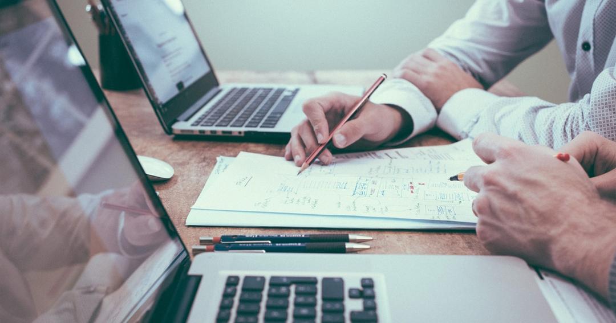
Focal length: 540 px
what's the real distance the pen on desk at pixel (283, 247) to the laptop keyboard at pixel (248, 108)
Tell me briefly. Answer: Best guess: 0.308m.
Given 0.36m, is the handwritten note on paper at pixel (351, 185) nearer the camera than that? Write 1 for yes and 0 for no. Answer: 0
Of the two, the laptop keyboard at pixel (248, 108) and the pen on desk at pixel (283, 247), which is closest to the camera? Answer in a sentence. Answer: The pen on desk is closest.
Which is closer to where the photo was taken from, the pen holder cup or the shirt cuff at pixel (407, 104)? Answer in a sentence. Answer: The shirt cuff is the nearer one.
I want to know how far pixel (55, 164) is from the camera. Tell me briefly. Answer: About 0.342m.
Does pixel (539, 167) appear closer to the camera than pixel (23, 170) in this picture? Write 1 for yes and 0 for no. Answer: 0
What is the depth value of pixel (19, 88)? Answer in a sentence. Answer: The depth is 0.333m.
distance from the pen holder cup at pixel (116, 64) to the handwritten note on paper at pixel (351, 185)? Tell me briefly. Answer: roughly 0.463m
